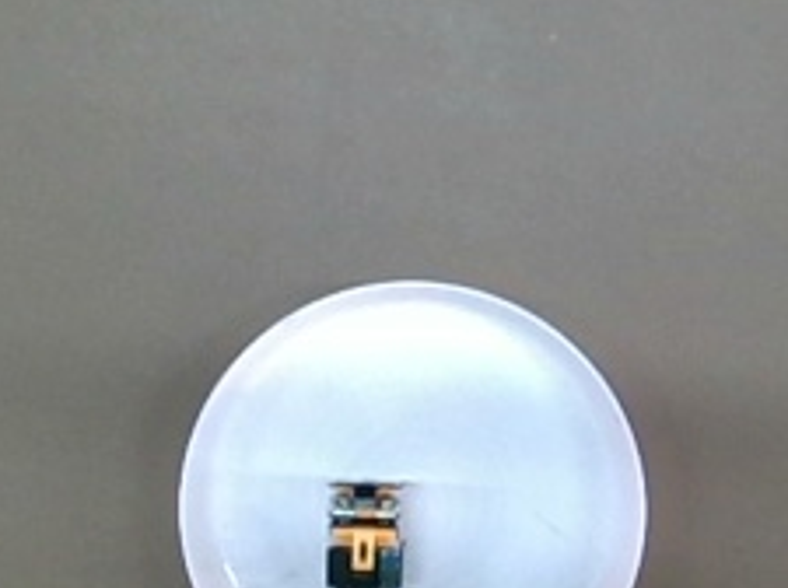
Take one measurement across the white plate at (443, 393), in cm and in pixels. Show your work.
Physical size ≈ 18.6 cm
Opposite edges: (180, 511), (646, 511)
Size in pixels = 646 − 180 = 466 px
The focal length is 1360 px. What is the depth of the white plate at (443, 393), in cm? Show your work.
Depth = focal length × physical size ÷ size in pixels = 1360 × 18.6 ÷ 466 = 54.3 cm
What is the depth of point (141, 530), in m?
0.560
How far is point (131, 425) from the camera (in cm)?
55.6
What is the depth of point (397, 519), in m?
0.528
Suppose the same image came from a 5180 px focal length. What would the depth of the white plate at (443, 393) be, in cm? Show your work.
Depth = focal length × physical size ÷ size in pixels = 5180 × 18.6 ÷ 466 = 206.8 cm
